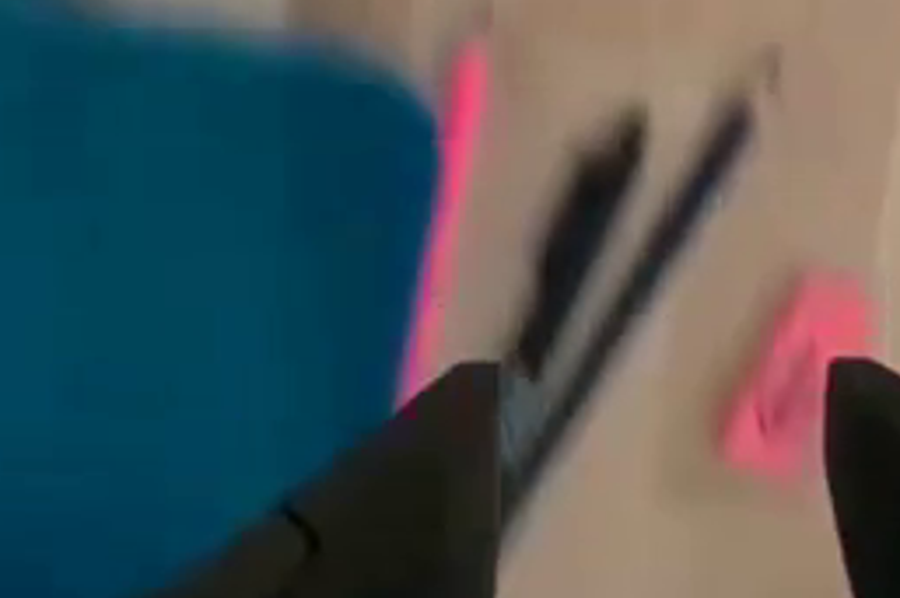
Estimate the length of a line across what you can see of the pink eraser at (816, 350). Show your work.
True size ≈ 5.4 cm
Edge pixels: (754, 470), (851, 283)
Apparent size = √((851 − 754)² + (470 − 283)²) = 211 px
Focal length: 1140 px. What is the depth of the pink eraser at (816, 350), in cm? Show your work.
Depth = focal length × true size ÷ apparent size = 1140 × 5.4 ÷ 211 = 29.2 cm
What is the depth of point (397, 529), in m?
0.071
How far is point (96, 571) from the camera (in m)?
0.273
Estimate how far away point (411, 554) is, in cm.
6.9
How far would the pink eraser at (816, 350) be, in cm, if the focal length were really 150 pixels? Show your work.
Depth = focal length × true size ÷ apparent size = 150 × 5.4 ÷ 211 = 3.8 cm
